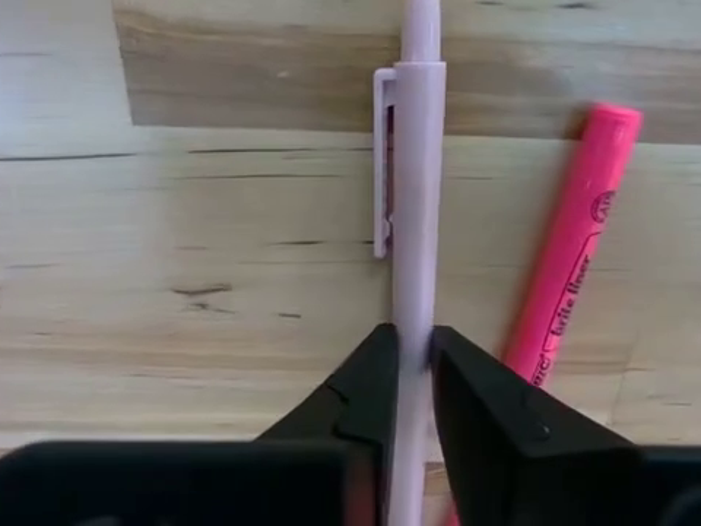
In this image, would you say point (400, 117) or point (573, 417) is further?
point (400, 117)

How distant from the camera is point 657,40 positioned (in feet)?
0.280

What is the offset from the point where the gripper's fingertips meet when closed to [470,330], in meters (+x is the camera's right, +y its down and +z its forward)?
(0.012, -0.004, 0.004)

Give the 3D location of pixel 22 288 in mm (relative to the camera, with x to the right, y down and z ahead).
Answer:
(-77, 6, 114)

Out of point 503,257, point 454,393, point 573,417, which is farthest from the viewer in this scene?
point 503,257

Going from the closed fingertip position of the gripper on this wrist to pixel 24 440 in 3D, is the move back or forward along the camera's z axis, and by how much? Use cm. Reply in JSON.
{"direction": "forward", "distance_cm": 2.5}

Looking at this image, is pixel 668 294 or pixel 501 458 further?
pixel 668 294

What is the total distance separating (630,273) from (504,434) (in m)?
0.064

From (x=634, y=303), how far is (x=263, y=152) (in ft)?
0.299

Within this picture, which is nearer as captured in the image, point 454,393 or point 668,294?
point 454,393

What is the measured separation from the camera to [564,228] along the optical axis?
9.8 centimetres

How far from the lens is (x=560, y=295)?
102mm

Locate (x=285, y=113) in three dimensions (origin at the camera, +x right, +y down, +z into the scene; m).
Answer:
(-0.013, -0.030, 0.095)

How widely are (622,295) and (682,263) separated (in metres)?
0.015

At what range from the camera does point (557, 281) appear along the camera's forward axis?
10.1cm

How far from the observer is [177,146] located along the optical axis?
0.325 ft

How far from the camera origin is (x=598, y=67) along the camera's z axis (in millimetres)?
88

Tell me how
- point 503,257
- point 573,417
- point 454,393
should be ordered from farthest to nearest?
point 503,257 > point 454,393 > point 573,417

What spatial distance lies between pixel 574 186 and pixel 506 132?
0.060 feet

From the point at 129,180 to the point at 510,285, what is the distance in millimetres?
87

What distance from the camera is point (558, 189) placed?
0.098m

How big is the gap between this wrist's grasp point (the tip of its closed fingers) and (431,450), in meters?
0.036

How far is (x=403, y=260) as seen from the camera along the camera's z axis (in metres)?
0.101

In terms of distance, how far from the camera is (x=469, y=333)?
113 mm

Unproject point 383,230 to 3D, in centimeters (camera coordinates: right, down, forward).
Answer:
(0.7, -0.7, 10.3)

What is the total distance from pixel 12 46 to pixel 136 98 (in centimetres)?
2.4

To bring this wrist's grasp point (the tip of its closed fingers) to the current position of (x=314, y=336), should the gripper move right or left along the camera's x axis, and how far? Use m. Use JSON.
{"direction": "left", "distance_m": 0.025}
